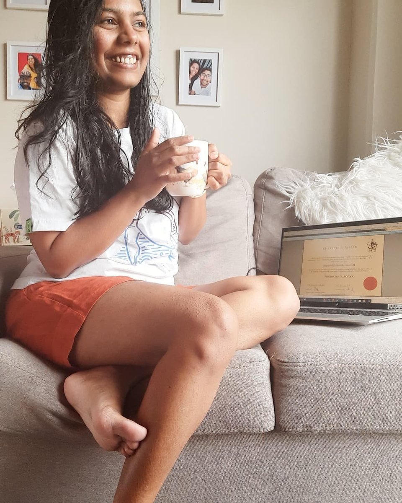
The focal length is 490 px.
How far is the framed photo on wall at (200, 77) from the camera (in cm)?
219.7
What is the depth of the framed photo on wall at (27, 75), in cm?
213.7
